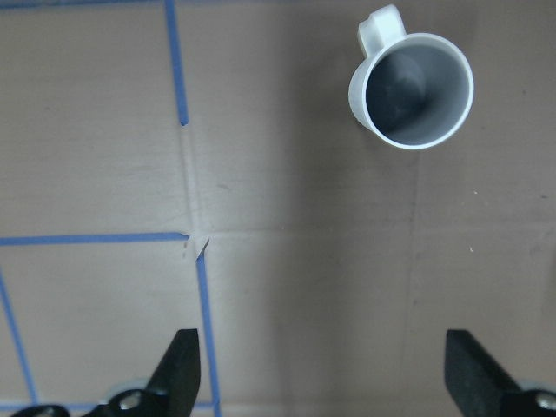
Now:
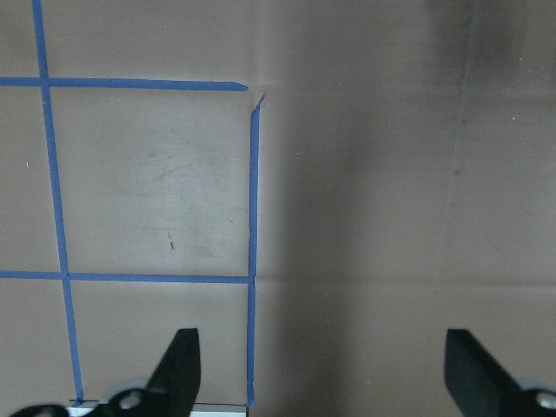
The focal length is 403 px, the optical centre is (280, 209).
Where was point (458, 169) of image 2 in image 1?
[415, 300]
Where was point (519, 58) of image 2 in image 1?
[475, 191]
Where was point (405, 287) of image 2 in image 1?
out of view
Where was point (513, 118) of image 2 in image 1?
[472, 249]
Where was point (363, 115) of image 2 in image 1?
[311, 254]
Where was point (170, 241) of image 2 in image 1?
hidden
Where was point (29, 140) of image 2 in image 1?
out of view
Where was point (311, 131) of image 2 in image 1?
[259, 272]
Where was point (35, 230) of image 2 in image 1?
out of view
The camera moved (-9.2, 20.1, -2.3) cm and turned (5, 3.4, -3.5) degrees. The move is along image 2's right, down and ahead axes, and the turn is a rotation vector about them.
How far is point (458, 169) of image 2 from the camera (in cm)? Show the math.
In image 1: (415, 300)
Lens distortion: small
With the camera's turn undone = (415, 300) rotated by (-5, -3.4, 3.5) degrees = (385, 343)
Parallax in y = 343 − 169 = 174 px
Pixels from centre = 343 − 209 = 134 px
Depth = (focal length × move down − pixels from centre × move ahead) / parallax = (403 × 20.1 − 134 × (-2.3)) / 174 = (8100.3 − (-308.2)) / 174 = 8408.5 / 174 = 48.3 cm
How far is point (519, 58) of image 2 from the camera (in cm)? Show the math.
In image 1: (475, 191)
Lens distortion: small
With the camera's turn undone = (475, 191) rotated by (-5, -3.4, 3.5) degrees = (446, 237)
Parallax in y = 237 − 58 = 179 px
Pixels from centre = 237 − 209 = 28 px
Depth = (focal length × move down − pixels from centre × move ahead) / parallax = (403 × 20.1 − 28 × (-2.3)) / 179 = (8100.3 − (-64.4)) / 179 = 8164.7 / 179 = 45.6 cm
